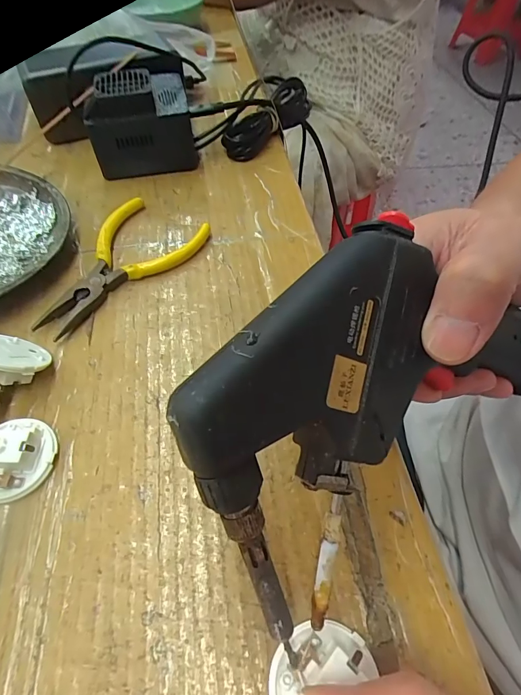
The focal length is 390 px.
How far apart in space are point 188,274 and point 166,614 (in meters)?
0.183

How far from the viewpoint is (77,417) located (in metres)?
0.195

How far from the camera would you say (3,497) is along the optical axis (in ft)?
0.555

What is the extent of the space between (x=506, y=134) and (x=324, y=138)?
1.733m

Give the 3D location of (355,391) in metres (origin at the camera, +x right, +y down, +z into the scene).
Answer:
(0.031, 0.015, 0.128)

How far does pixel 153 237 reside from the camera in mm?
273

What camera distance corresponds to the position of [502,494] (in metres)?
0.258

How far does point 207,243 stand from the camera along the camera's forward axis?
0.887 ft

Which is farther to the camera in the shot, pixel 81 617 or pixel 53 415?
pixel 53 415

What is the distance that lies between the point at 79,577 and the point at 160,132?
0.286 m

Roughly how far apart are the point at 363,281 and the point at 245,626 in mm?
137

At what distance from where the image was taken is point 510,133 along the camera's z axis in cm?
189.0

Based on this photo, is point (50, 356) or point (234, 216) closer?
point (50, 356)

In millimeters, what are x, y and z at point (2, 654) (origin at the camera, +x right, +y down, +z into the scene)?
(-95, 112, 141)

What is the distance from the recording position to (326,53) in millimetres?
630

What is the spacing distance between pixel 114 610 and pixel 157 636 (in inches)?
0.78

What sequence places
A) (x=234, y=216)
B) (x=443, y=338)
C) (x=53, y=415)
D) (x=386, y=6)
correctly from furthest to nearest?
(x=386, y=6)
(x=234, y=216)
(x=53, y=415)
(x=443, y=338)

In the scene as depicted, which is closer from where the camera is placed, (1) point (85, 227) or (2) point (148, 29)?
(1) point (85, 227)

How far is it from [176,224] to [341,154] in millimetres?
536

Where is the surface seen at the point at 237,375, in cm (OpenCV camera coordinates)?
(-0.6, 0.8, 10.8)

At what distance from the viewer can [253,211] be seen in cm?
29.1

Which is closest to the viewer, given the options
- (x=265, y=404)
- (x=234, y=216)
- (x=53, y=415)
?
(x=265, y=404)

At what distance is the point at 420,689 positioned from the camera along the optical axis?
0.107 m
